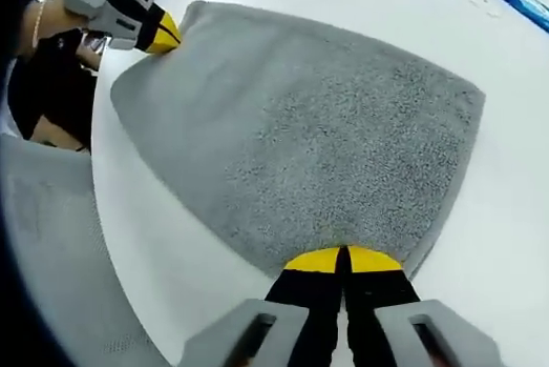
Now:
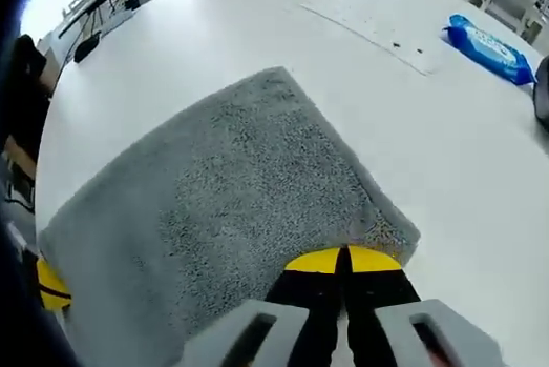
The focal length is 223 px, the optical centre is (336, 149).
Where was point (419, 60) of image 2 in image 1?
[487, 7]
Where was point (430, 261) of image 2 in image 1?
[527, 125]
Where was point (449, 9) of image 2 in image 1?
out of view
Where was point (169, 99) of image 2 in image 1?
[301, 10]
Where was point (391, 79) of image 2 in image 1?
[474, 15]
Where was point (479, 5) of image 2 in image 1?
out of view
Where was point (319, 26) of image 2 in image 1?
out of view
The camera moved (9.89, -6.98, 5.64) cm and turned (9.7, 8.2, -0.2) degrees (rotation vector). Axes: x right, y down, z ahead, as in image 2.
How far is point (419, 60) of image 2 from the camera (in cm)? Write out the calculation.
Match in image 1: (487, 7)
Lens distortion: too large to triangulate
Depth by eye ≈ 25.1 cm
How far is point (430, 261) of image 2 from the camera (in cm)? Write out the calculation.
Match in image 1: (527, 125)
Lens distortion: too large to triangulate
Depth by eye ≈ 12.8 cm
